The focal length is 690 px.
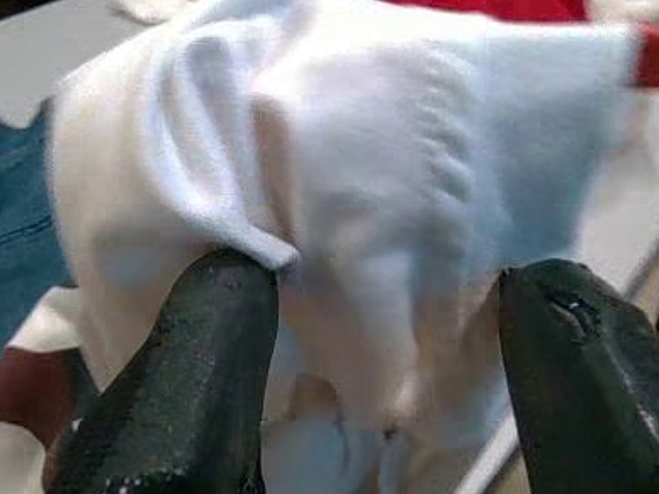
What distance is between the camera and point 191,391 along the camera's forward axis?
2.55 inches

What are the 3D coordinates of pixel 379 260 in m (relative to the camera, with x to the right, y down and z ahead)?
(0.007, 0.002, 0.095)

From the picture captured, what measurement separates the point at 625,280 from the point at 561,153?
26.8 centimetres

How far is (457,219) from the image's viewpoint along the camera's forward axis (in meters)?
0.091

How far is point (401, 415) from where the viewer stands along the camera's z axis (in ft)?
0.348

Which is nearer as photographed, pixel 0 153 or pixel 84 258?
pixel 84 258

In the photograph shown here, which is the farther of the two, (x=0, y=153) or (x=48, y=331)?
(x=0, y=153)

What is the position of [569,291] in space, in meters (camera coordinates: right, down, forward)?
(0.029, 0.005, 0.083)

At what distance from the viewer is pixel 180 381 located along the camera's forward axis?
0.066 m

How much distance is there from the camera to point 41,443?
203 mm

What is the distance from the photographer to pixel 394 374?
10.3 cm

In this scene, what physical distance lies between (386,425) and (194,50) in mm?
63

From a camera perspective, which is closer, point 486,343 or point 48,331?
point 486,343

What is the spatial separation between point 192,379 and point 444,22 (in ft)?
0.182

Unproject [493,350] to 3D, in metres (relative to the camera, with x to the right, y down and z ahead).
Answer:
(0.024, 0.016, 0.104)

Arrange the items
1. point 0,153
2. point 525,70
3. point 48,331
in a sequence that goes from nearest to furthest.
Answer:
1. point 525,70
2. point 48,331
3. point 0,153

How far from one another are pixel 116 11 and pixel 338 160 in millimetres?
706

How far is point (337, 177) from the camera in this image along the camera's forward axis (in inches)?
3.61

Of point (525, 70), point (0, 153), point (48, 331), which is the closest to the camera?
point (525, 70)

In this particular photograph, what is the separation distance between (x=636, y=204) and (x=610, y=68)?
1.041 feet

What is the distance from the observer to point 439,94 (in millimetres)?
88

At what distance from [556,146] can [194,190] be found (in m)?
0.047

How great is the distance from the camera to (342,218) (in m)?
0.093
